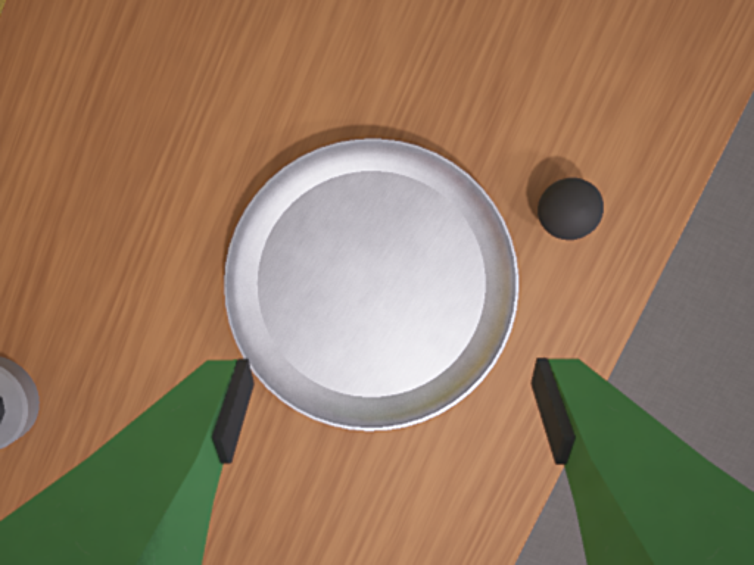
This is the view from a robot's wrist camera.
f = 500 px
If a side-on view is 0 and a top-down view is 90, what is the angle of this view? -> 83 degrees.
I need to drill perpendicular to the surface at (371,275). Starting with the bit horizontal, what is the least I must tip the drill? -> 90 degrees.
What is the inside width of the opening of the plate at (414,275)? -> 26.5 centimeters.
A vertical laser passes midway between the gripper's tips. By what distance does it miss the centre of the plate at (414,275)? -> 3.0 centimeters.
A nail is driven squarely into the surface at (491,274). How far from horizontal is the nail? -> 69 degrees.
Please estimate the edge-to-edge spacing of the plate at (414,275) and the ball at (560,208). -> 3.1 centimeters.
